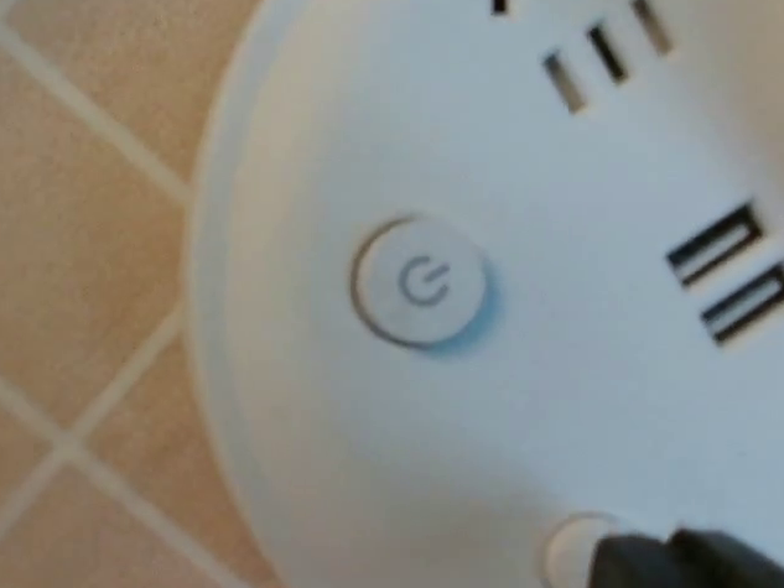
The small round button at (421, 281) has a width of 0.6 inches.
